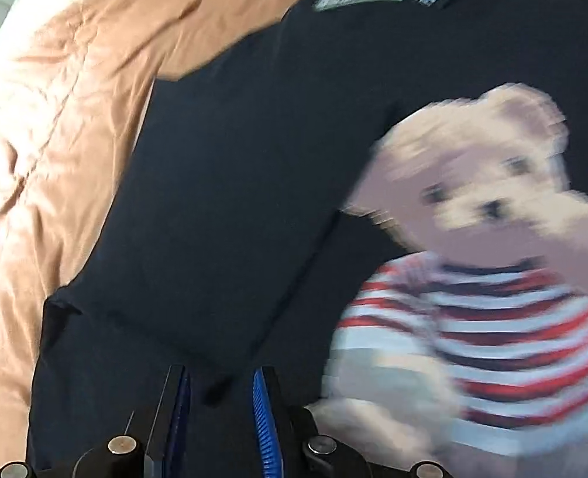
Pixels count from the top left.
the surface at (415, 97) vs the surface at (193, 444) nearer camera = surface at (193, 444)
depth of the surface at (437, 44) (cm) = 18
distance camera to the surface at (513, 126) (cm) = 14
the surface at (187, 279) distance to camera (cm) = 17
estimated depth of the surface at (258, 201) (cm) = 17
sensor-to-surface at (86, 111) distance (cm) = 34
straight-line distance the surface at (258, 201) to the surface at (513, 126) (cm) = 13
